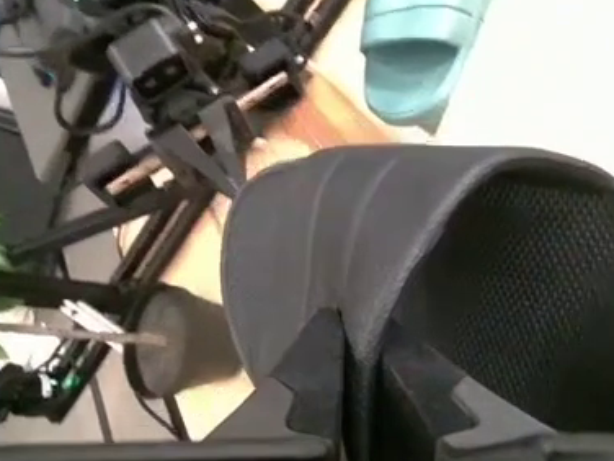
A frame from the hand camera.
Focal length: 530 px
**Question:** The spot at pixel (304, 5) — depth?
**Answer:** 24.1 in

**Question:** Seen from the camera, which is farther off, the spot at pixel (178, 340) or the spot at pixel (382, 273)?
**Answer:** The spot at pixel (178, 340)

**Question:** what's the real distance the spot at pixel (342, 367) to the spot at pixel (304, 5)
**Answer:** 23.6 in

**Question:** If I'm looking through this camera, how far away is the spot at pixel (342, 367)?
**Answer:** 3.1 in

